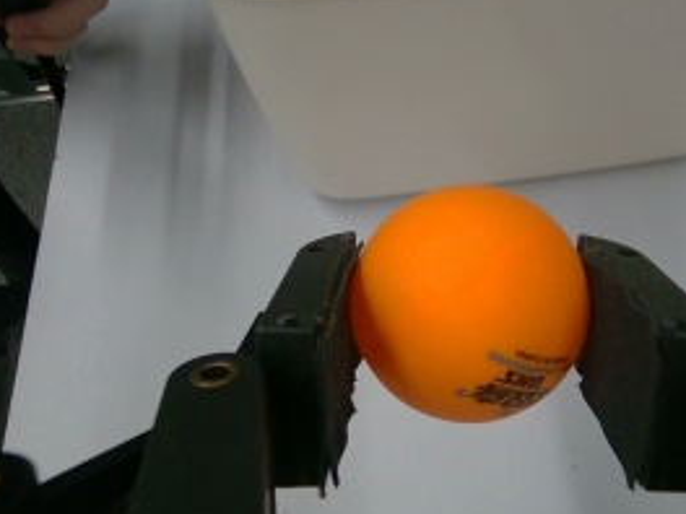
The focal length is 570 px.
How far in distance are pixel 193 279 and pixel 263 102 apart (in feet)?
0.373

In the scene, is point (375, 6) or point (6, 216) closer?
point (375, 6)

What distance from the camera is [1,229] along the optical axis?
54.5cm

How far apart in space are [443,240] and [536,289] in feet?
0.044

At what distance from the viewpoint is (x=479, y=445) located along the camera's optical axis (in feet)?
0.831

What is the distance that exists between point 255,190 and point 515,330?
272mm

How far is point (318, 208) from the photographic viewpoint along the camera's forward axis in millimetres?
317

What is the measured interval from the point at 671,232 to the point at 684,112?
69mm

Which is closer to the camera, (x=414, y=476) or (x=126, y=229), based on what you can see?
(x=414, y=476)

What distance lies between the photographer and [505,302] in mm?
69

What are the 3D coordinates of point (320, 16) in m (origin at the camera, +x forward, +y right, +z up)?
(0.182, -0.007, 0.078)

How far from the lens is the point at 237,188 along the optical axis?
330 mm

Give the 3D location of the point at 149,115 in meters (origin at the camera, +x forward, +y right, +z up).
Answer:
(0.361, -0.118, 0.088)

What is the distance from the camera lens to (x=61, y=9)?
31.8 centimetres

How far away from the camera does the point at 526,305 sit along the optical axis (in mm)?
69

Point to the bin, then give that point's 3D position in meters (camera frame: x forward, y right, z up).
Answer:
(533, 68), at (0.210, 0.074, 0.073)

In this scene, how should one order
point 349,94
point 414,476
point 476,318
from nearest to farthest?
point 476,318, point 349,94, point 414,476

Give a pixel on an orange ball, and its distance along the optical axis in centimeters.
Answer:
(466,302), 6.9 centimeters

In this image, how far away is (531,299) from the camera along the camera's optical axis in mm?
69
